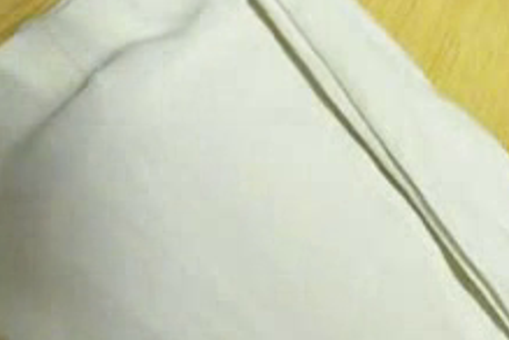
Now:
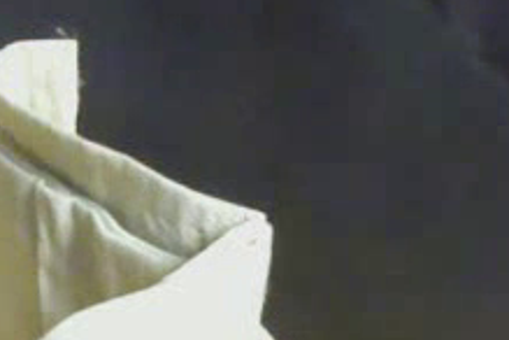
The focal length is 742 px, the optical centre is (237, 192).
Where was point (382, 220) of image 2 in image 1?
out of view
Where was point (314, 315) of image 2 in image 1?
out of view
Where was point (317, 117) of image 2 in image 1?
out of view
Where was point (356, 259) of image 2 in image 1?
out of view
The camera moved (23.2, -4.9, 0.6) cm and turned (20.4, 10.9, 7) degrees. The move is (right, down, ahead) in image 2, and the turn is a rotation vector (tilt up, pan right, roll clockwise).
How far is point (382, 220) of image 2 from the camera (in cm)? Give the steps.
In image 1: out of view, so can't triangulate
Depth ≈ 52.9 cm
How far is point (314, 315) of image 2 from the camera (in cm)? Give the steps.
In image 1: out of view, so can't triangulate
Depth ≈ 59.7 cm
